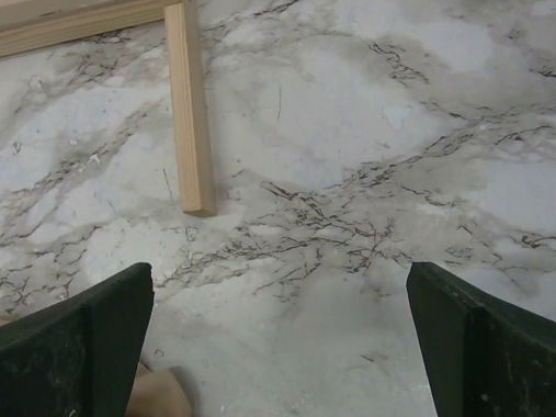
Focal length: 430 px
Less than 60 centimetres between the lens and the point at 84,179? yes
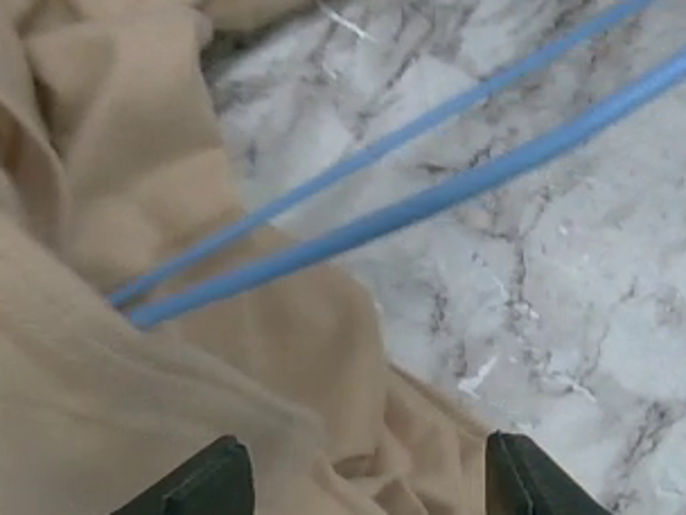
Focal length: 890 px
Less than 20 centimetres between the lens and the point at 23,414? yes
